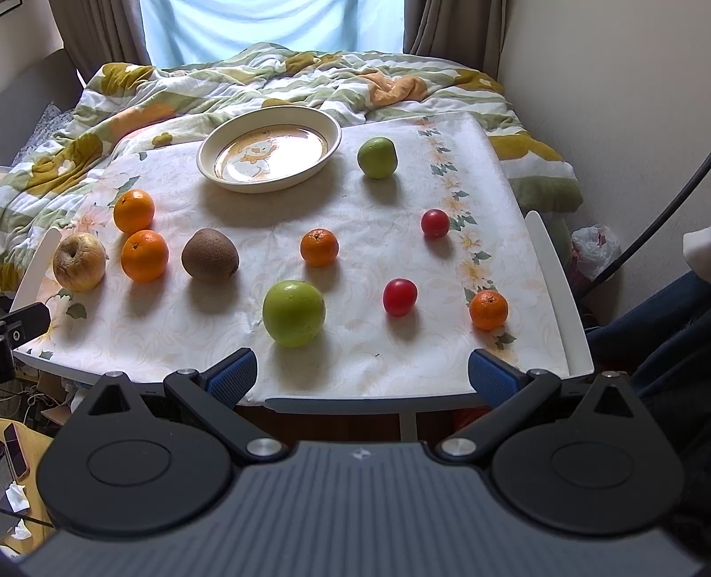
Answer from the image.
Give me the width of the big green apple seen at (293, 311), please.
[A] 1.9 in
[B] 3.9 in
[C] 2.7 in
A
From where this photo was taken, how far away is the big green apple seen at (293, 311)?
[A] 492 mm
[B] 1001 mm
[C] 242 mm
C
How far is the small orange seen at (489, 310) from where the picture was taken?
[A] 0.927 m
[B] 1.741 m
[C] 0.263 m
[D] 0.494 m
C
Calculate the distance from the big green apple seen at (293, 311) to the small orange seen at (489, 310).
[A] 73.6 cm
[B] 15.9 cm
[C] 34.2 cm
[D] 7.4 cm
B
